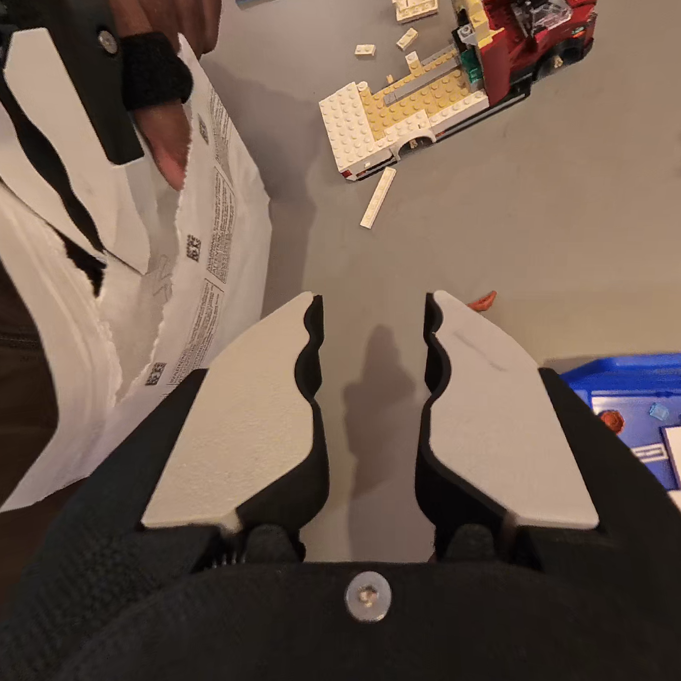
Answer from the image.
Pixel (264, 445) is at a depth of 3.0 in.
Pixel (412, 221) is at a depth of 11.1 in.
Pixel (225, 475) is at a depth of 2.9 in.
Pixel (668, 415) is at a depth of 8.0 in.
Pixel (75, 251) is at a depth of 7.1 in.
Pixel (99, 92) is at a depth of 5.3 in.
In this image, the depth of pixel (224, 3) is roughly 15.5 in.
